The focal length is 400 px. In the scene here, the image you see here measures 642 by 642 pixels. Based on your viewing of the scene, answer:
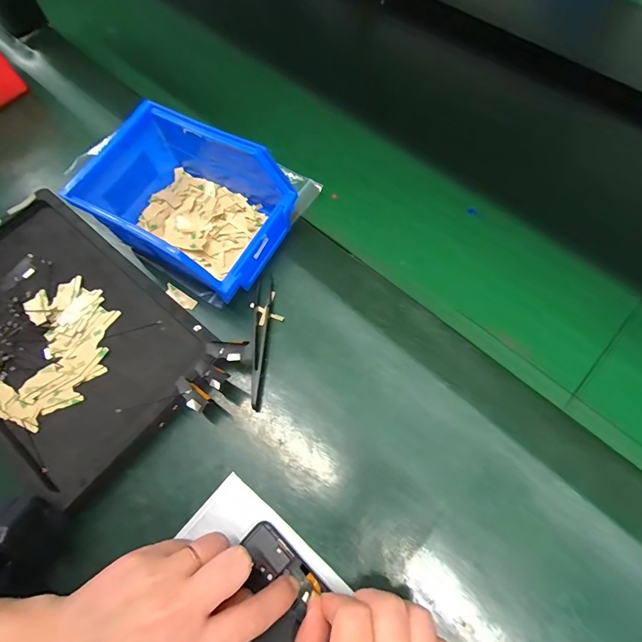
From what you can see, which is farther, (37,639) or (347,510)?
(347,510)

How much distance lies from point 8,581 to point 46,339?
0.556 feet

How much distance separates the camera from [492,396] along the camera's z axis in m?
0.288

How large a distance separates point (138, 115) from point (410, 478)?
33.9 cm

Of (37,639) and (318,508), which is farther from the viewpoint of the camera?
(318,508)

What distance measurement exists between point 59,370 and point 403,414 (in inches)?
10.39

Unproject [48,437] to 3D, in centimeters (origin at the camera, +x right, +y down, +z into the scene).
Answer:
(-20.0, 8.6, 28.9)

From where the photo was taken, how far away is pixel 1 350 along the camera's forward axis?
319 mm

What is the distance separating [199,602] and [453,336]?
0.241 meters

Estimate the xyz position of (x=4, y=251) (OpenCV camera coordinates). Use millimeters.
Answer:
(-303, -66, 379)

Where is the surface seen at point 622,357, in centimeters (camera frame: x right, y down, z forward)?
(25.8, 3.1, 34.2)

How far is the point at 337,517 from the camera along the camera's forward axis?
10.22 inches

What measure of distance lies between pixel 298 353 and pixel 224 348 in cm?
5.8

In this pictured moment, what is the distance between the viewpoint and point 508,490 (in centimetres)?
25.7

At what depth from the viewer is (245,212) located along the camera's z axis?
1.151ft

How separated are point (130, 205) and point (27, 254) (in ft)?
0.351

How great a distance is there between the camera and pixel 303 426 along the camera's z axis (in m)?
0.286

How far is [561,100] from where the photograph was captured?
494 mm

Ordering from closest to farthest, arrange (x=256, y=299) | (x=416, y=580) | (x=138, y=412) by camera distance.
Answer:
(x=416, y=580) → (x=138, y=412) → (x=256, y=299)

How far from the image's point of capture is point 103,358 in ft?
1.011

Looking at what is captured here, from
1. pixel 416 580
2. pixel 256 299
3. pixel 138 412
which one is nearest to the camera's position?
pixel 416 580

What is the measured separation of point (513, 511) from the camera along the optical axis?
253 mm

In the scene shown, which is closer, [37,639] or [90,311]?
[37,639]
